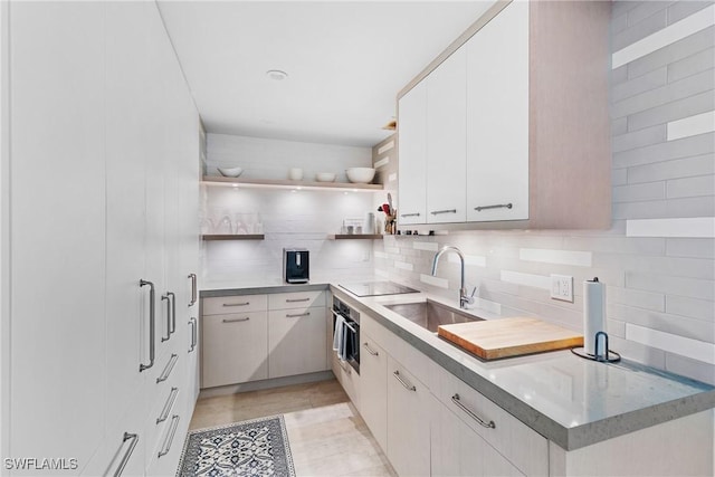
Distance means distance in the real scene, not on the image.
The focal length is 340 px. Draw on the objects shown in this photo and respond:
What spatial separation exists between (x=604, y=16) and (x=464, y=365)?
1.52 m

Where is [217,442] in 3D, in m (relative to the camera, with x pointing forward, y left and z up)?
(2.27, 0.94, -1.37)

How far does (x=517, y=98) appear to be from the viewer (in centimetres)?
134

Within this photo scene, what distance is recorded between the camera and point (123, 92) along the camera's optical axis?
104cm

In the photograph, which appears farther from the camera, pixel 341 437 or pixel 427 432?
pixel 341 437

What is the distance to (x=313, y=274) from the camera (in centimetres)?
367

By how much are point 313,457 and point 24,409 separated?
1.90 m

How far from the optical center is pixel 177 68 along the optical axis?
1.86 m

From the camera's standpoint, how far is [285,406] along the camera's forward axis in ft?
9.01

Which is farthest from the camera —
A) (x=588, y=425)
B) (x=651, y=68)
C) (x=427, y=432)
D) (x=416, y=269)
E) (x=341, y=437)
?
(x=416, y=269)

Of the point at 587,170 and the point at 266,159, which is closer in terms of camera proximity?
the point at 587,170

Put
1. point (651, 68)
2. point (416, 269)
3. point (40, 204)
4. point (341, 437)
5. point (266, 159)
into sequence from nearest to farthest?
point (40, 204)
point (651, 68)
point (341, 437)
point (416, 269)
point (266, 159)

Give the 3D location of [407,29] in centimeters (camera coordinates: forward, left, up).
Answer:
(167, -25, 103)

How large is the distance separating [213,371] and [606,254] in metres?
2.86

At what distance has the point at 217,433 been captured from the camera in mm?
2363

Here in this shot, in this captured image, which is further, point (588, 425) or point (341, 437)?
point (341, 437)

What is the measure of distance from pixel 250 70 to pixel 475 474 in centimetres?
233

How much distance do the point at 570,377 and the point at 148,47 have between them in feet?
6.39

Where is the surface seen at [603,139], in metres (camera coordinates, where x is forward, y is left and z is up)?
(1.38, -1.00, 0.41)

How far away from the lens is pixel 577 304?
1.51 meters

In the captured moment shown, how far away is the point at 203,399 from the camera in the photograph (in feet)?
9.35

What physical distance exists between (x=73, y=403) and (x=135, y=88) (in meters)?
0.97

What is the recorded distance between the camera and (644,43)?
4.19 ft
